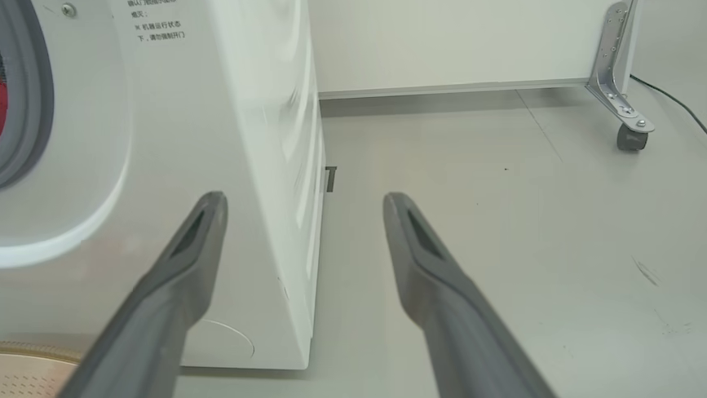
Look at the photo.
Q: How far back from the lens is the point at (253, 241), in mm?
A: 303 mm
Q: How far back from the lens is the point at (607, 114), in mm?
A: 899 mm
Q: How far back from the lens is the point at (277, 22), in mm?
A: 396 mm
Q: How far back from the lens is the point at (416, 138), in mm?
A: 913 mm
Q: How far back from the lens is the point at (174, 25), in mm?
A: 214 mm
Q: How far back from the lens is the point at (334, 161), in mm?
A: 871 mm
